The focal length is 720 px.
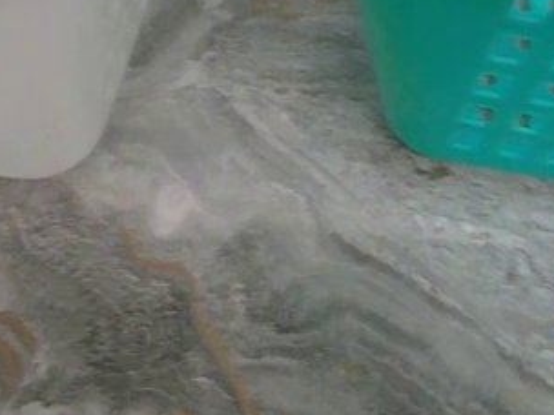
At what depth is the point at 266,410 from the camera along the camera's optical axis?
15.2 centimetres

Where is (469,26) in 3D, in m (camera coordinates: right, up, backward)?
(0.032, 0.031, -0.120)

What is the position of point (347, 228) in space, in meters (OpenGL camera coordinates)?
(0.016, -0.005, -0.173)

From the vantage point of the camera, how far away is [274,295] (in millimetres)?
165

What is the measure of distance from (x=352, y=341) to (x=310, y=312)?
0.011m

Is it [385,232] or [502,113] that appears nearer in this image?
[502,113]

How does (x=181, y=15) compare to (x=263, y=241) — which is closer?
(x=263, y=241)

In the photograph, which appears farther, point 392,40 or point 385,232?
point 385,232

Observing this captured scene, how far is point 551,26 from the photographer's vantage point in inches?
4.43

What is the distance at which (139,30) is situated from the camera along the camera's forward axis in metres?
0.204

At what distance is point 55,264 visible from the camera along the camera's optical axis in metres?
0.168

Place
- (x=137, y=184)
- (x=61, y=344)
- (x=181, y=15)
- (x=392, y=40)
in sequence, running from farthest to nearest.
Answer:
(x=181, y=15) → (x=137, y=184) → (x=61, y=344) → (x=392, y=40)

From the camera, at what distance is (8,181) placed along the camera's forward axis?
18.0 cm

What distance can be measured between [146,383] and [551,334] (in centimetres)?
8.7

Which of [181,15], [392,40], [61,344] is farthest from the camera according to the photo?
[181,15]

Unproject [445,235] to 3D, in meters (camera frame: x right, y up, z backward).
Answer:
(0.039, -0.006, -0.172)

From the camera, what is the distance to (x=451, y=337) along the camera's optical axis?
16.0cm

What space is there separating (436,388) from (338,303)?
2.7 cm

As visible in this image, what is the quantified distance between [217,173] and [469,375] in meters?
0.074

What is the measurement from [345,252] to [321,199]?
0.015 meters

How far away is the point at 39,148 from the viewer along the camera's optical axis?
0.165 m

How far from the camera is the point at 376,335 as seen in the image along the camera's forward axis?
160 mm
